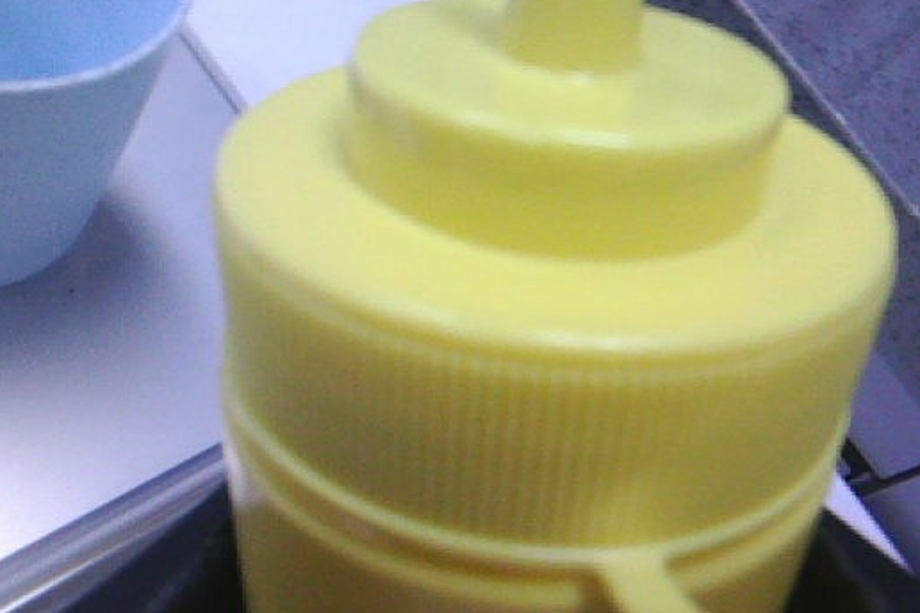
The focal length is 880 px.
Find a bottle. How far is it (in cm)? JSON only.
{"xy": [557, 287], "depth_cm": 6.4}
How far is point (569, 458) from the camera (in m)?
0.063
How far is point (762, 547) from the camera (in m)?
0.077
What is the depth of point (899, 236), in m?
0.303
